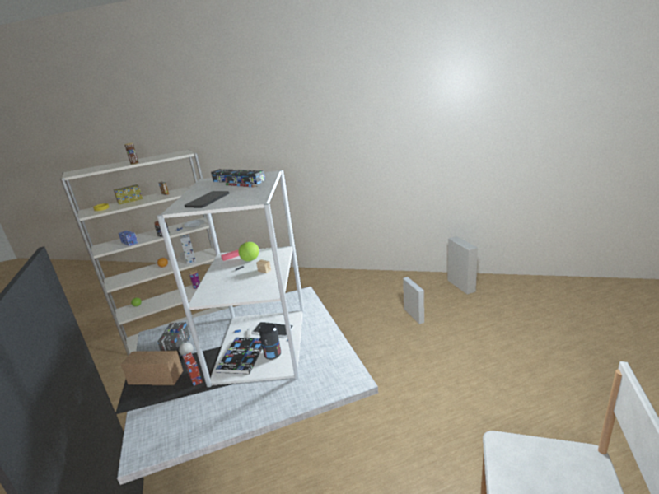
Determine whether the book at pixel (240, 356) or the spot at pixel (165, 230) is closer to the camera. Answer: the spot at pixel (165, 230)
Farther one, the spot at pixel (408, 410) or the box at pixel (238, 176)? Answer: the spot at pixel (408, 410)
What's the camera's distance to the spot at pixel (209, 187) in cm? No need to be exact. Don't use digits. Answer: one hundred forty centimetres
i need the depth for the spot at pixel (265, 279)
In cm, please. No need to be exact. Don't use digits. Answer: one hundred forty centimetres
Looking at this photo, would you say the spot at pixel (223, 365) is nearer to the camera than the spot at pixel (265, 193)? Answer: no
